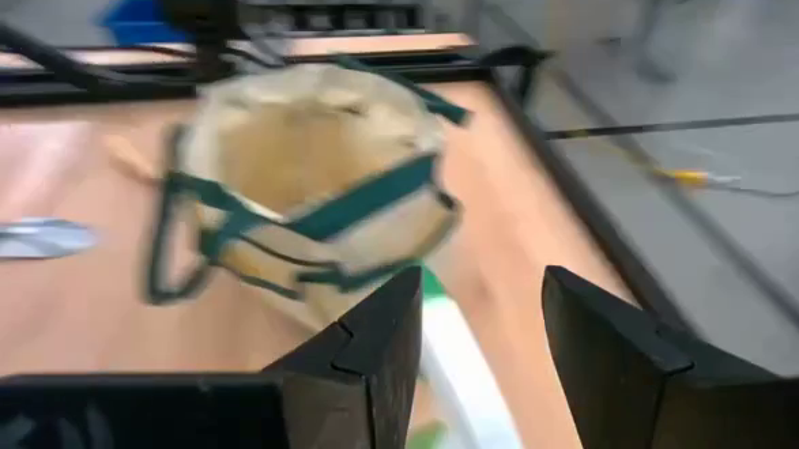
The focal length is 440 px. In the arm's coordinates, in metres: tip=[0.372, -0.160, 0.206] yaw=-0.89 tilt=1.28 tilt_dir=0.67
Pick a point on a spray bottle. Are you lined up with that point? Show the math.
Spray bottle: pixel (456, 355)
Where the gripper would land if lowered straight down: (463, 391)
Error right in the picture ≈ -0.002 m
Error up in the picture ≈ 0.010 m
Picture right, in the arm's axes = (cos(yaw), sin(yaw)) = (cos(-0.89), sin(-0.89)) = (0.629, -0.777)
Picture up, in the arm's axes = (-sin(yaw), cos(yaw)) = (0.777, 0.629)
Move = error right · picture right + error up · picture up = -0.002 · (0.629, -0.777) + 0.010 · (0.777, 0.629) = (0.007, 0.008) m
Goal = tip + move = (0.372, -0.160) + (0.007, 0.008) = (0.379, -0.152) m
Length of the move = √(0.007² + 0.008²) = 0.011 m
Lined up (within 0.02 m)? 0.011 < 0.02, so yes
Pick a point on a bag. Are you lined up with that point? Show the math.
Bag: pixel (313, 177)
Where the gripper would land if lowered straight down: (463, 391)
Error right in the picture ≈ -0.112 m
Error up in the picture ≈ 0.243 m
Picture right, in the arm's axes = (cos(yaw), sin(yaw)) = (cos(-0.89), sin(-0.89)) = (0.629, -0.777)
Picture up, in the arm's axes = (-sin(yaw), cos(yaw)) = (0.777, 0.629)
Move = error right · picture right + error up · picture up = -0.112 · (0.629, -0.777) + 0.243 · (0.777, 0.629) = (0.118, 0.240) m
Goal = tip + move = (0.372, -0.160) + (0.118, 0.240) = (0.490, 0.080) m
Length of the move = √(0.118² + 0.240²) = 0.267 m
Lined up (within 0.02 m)? 0.267 ≥ 0.02, so no
